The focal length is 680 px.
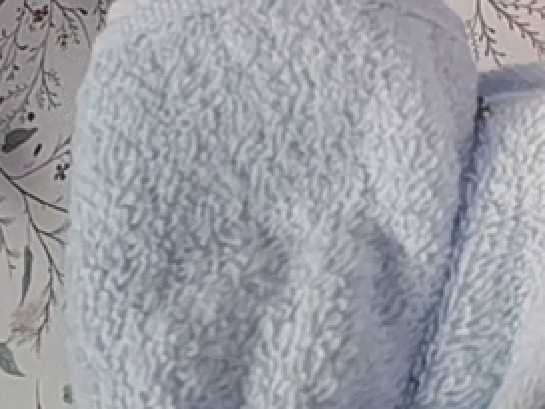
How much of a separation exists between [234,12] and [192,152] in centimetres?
2.0

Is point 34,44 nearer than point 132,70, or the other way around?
point 132,70

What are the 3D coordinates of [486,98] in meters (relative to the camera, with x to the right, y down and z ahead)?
(0.032, -0.016, 0.099)

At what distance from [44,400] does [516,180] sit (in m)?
0.29

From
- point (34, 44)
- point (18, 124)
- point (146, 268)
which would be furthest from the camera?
point (34, 44)

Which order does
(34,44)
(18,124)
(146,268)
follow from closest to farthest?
(146,268) → (18,124) → (34,44)

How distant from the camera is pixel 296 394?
2.98 inches

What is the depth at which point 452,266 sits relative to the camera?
0.09 metres

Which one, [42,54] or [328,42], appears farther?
[42,54]

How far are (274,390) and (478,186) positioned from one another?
0.130ft

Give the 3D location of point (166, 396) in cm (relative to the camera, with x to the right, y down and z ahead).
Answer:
(-1.2, 2.2, 7.7)

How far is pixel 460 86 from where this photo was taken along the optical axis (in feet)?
0.30

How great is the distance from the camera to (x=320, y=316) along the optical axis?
79 mm

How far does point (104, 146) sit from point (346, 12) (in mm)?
36

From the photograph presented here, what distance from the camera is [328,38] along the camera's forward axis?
8.8cm

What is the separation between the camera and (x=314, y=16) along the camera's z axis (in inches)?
3.48

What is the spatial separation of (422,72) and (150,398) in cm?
5.5

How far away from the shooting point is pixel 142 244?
0.271 ft

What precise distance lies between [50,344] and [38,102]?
0.17 meters

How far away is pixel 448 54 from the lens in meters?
0.09

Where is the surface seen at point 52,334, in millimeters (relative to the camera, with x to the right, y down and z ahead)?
(-112, 65, 330)

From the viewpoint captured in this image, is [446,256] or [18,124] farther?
[18,124]

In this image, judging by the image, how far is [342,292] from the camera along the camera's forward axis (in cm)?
8.1
